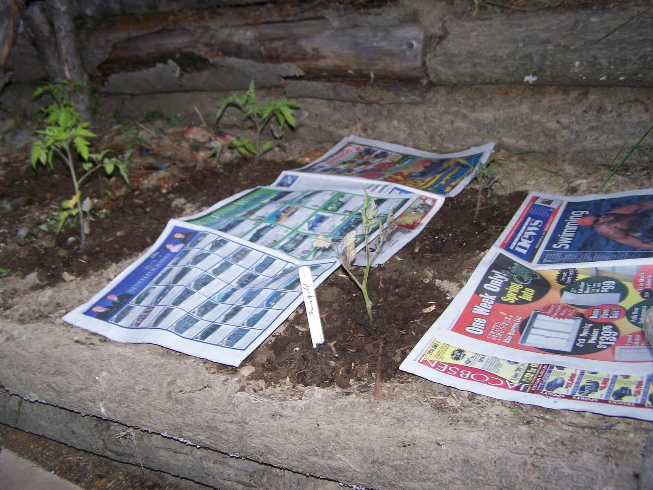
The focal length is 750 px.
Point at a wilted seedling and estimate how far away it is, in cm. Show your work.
Pixel: (369, 248)
Edges: (367, 317), (373, 199)
Size in the image = √((373 - 367)² + (317 - 199)²) = 118 px
Actual size ≈ 15.4 cm
Depth = focal length · actual size / size in the image = 750 · 15.4 / 118 = 97.9 cm
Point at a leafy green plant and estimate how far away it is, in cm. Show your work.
Pixel: (66, 150)
Edges: (54, 83), (83, 246)
Size in the image = √((83 - 54)² + (246 - 83)²) = 166 px
Actual size ≈ 28.5 cm
Depth = focal length · actual size / size in the image = 750 · 28.5 / 166 = 128.8 cm
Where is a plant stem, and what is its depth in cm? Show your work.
Pixel: (367, 254)
Edges: (365, 192), (369, 322)
Size in the image = √((369 - 365)² + (322 - 192)²) = 130 px
Actual size ≈ 16.8 cm
Depth = focal length · actual size / size in the image = 750 · 16.8 / 130 = 96.9 cm
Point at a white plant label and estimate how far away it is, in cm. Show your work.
Pixel: (312, 306)
Edges: (303, 266), (318, 345)
Size in the image = √((318 - 303)² + (345 - 266)²) = 80 px
Actual size ≈ 10.3 cm
Depth = focal length · actual size / size in the image = 750 · 10.3 / 80 = 96.6 cm
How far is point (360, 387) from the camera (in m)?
0.930
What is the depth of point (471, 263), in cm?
109.7
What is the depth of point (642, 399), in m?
0.847
